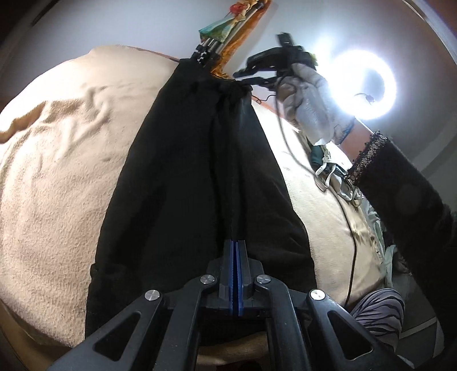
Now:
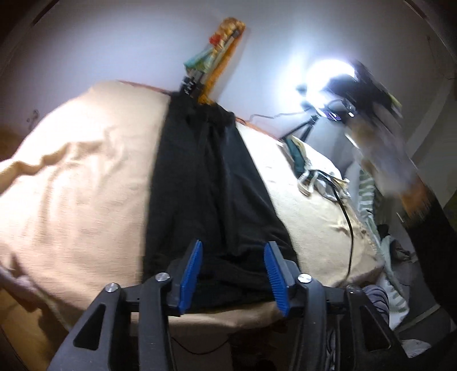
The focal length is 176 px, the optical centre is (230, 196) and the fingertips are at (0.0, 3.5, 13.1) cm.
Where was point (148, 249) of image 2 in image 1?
[100, 252]
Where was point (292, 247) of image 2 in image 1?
[310, 254]
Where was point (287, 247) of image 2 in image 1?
[306, 254]
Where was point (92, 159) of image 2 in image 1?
[66, 122]
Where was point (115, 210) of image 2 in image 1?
[75, 189]
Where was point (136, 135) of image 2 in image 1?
[128, 96]
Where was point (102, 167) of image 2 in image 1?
[75, 131]
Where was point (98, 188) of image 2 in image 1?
[63, 157]
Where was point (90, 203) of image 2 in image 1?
[48, 177]
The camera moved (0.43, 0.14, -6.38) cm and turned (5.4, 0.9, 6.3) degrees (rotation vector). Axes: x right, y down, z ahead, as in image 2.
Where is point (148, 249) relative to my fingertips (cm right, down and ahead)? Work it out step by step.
Same point in image 1: (100, 252)
Lens distortion: too large to triangulate
Depth by eye ≈ 14.1 cm
Right of the camera ≈ -7.4 cm
Down from the camera ≈ 4.8 cm
From the fingertips = (right, down, depth) − fingertips = (-7.4, 4.8, 14.1) − (0.0, 3.5, 13.1) = (-7.4, 1.3, 1.0) cm
Would the fingertips close on that exact spot? no
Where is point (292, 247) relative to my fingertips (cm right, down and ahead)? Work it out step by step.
Same point in image 1: (310, 254)
Lens distortion: too large to triangulate
Depth by eye ≈ 25.0 cm
Right of the camera ≈ 9.5 cm
Down from the camera ≈ 7.7 cm
From the fingertips = (right, down, depth) − fingertips = (9.5, 7.7, 25.0) − (0.0, 3.5, 13.1) = (9.5, 4.2, 11.9) cm
Would the fingertips close on that exact spot? no
